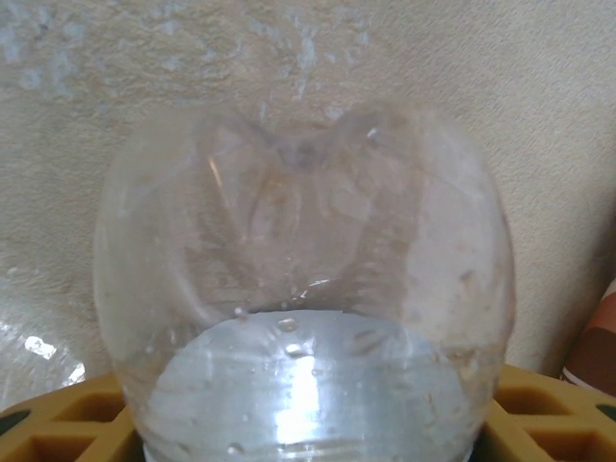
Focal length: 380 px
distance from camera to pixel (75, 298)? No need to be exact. 8 cm.
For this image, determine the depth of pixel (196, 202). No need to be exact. 8 cm.
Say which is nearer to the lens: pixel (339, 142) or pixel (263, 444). Pixel (263, 444).
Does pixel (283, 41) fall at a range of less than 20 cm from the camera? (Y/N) Y.
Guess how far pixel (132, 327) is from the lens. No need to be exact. 9 cm.
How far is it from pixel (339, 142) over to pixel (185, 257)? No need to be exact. 5 cm.
